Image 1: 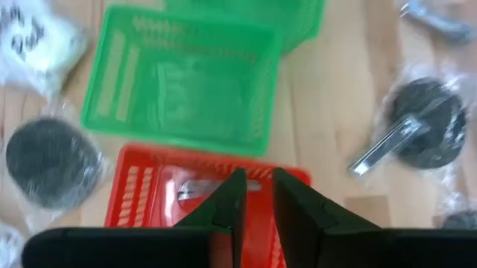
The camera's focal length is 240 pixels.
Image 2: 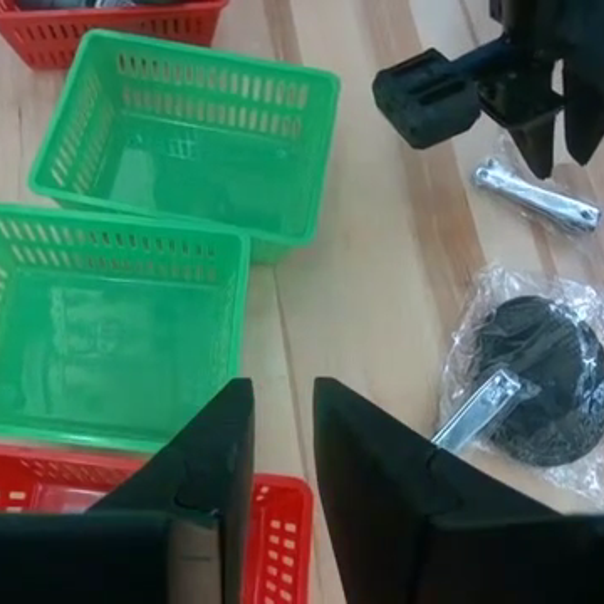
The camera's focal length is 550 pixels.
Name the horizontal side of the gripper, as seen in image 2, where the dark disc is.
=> right
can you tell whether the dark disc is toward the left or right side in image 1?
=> left
